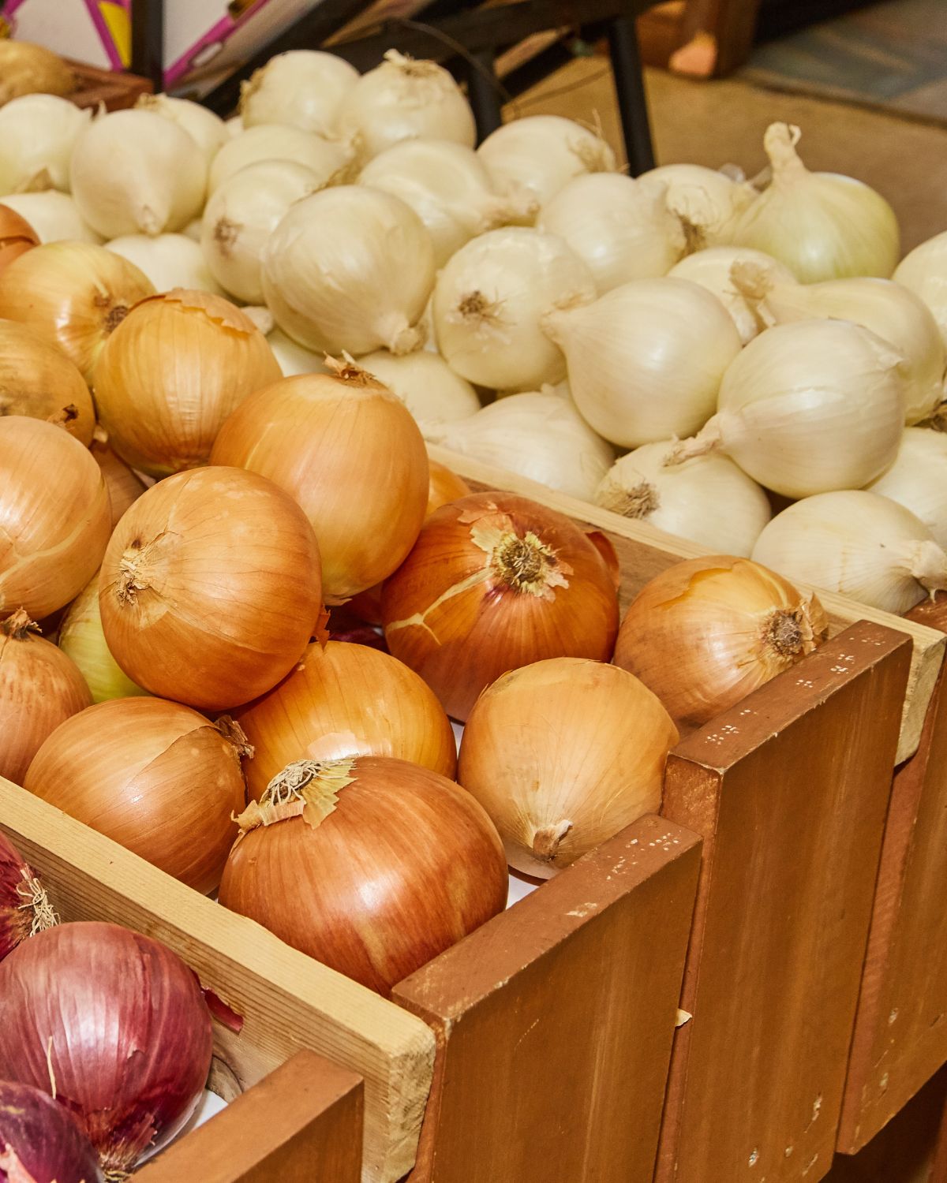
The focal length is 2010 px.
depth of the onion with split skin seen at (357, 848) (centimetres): 67
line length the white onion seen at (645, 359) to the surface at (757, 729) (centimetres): 30
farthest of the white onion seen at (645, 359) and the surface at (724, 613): white onion seen at (645, 359)
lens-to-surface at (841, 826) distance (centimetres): 80
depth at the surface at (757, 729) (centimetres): 73
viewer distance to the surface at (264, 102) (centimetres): 130
